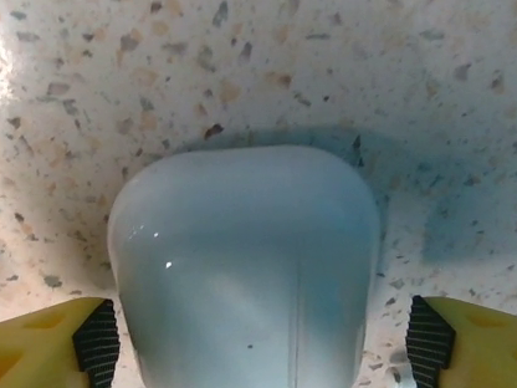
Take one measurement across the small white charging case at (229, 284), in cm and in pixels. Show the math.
Real size ≈ 4.2 cm
Edge pixels: (118, 291), (371, 276)
Size in the image = √((371 − 118)² + (291 − 276)²) = 253 px
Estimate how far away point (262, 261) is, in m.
0.072
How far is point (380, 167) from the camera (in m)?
0.090
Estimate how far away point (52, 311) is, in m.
0.082
